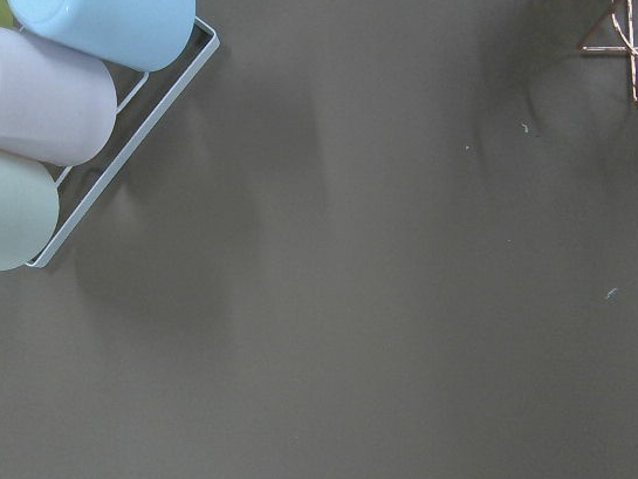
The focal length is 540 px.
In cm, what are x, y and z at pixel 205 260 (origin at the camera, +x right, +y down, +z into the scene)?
(-8.6, 1.6, 41.2)

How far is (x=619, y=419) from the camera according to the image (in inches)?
15.36

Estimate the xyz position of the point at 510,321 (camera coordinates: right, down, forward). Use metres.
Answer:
(0.140, 0.060, 0.400)

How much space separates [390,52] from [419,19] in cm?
3.5

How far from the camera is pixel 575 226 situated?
0.408 metres

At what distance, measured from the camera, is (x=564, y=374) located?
395mm

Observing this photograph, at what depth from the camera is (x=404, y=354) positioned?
1.310 feet

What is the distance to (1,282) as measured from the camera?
41.3 centimetres

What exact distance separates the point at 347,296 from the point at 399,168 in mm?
106

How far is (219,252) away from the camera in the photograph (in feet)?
1.352

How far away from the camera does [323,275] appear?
408 mm

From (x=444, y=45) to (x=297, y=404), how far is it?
295mm

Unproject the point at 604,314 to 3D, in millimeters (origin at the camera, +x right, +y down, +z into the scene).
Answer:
(208, 55, 399)

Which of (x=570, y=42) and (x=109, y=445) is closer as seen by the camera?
(x=109, y=445)

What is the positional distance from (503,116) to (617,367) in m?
0.202

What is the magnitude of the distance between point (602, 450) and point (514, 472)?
0.064m

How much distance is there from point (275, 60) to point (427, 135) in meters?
0.132

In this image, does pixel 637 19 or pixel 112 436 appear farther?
pixel 637 19

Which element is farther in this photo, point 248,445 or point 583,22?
point 583,22

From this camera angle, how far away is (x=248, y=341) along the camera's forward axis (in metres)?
0.403

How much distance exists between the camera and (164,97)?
1.367 feet
